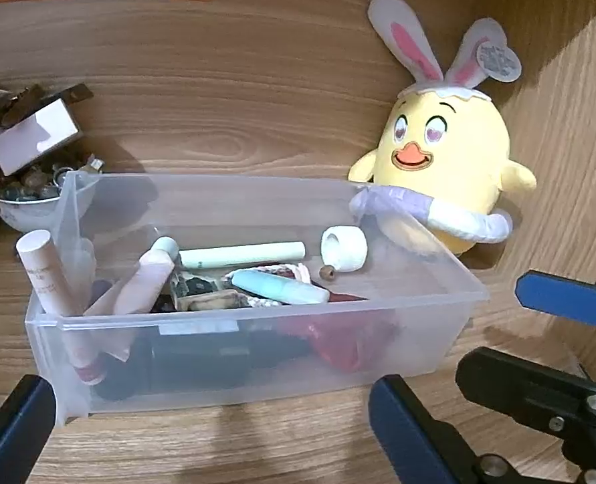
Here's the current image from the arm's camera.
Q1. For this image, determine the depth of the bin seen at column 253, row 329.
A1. 182 mm

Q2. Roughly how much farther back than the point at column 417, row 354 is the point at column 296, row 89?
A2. 165 mm

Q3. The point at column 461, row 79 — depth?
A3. 388 mm

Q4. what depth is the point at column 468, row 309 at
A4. 239 mm

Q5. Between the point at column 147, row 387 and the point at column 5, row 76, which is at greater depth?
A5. the point at column 5, row 76

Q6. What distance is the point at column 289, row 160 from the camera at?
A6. 454 mm

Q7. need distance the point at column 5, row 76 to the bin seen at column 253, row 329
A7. 333 mm

